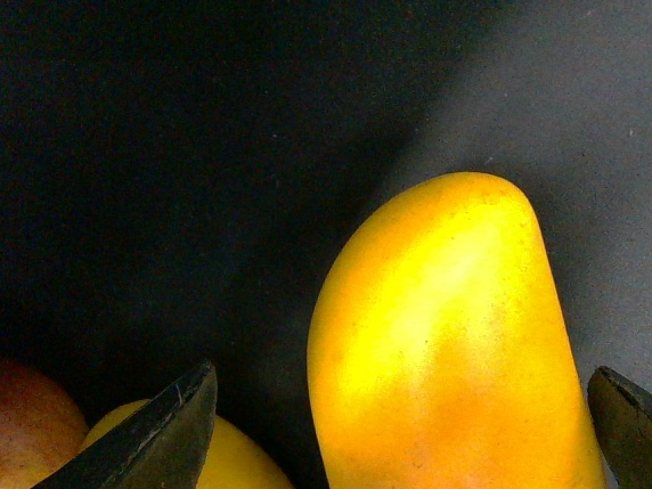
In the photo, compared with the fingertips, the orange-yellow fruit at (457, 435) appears lower.
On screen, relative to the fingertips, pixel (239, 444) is lower.
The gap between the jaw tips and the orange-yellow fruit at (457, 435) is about 0.021 metres.
